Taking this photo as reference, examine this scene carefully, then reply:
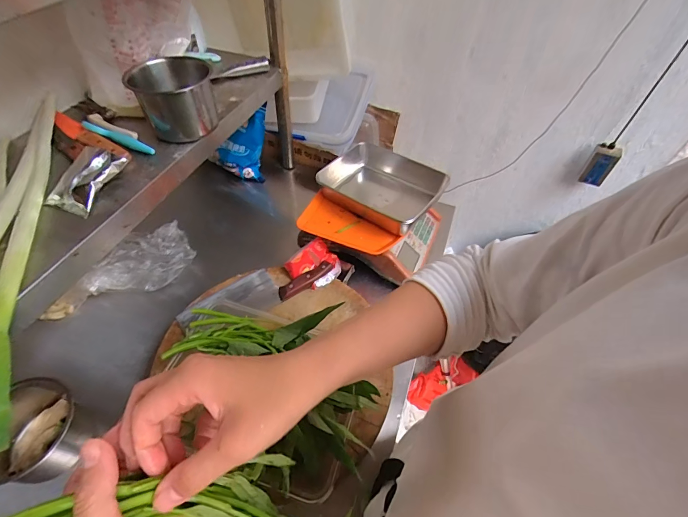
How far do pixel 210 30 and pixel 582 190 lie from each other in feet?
4.068

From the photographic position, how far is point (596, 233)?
24.7 cm

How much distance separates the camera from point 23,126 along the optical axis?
62.9cm

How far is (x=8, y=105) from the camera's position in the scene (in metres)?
0.604

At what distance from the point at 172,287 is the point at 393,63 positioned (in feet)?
2.831

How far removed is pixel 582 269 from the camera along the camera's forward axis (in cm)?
24.9

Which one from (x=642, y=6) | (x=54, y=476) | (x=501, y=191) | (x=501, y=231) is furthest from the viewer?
(x=501, y=231)

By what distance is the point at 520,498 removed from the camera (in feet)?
0.563

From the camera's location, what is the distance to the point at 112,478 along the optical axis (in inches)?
7.20

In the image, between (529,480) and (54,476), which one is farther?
(54,476)

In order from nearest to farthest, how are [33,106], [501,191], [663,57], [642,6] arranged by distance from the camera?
1. [33,106]
2. [642,6]
3. [663,57]
4. [501,191]

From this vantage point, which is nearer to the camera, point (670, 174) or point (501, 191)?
point (670, 174)

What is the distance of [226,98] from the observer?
71.6 centimetres

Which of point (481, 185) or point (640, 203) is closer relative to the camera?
point (640, 203)

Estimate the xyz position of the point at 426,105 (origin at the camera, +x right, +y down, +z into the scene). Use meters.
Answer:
(0.267, -0.494, 1.125)

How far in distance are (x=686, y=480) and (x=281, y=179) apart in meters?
1.012

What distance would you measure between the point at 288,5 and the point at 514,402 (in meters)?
1.021

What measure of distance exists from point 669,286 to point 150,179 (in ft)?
2.094

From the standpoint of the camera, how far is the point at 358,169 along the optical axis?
2.831ft

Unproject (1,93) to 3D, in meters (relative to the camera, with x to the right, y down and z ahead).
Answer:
(-0.584, -0.281, 0.592)

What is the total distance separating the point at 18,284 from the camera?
42.5 cm

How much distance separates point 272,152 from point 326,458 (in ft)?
2.891

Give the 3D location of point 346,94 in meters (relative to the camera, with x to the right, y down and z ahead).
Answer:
(0.009, -0.505, 1.069)
